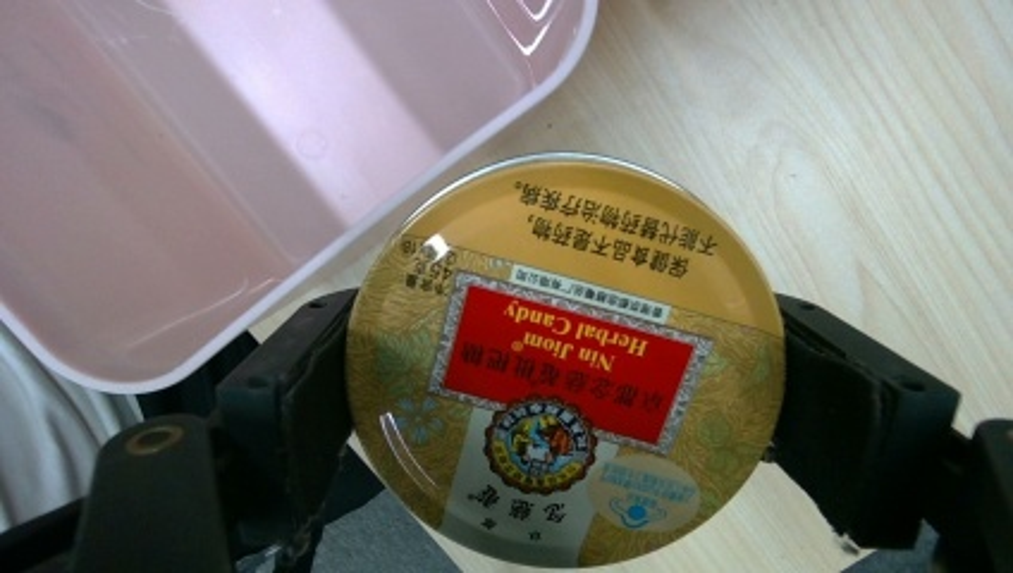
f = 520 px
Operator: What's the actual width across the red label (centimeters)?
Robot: Maybe 1.2 centimetres.
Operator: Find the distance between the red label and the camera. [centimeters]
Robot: 7.0 centimetres from the camera.
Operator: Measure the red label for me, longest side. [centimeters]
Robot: Roughly 3.1 centimetres at its longest.
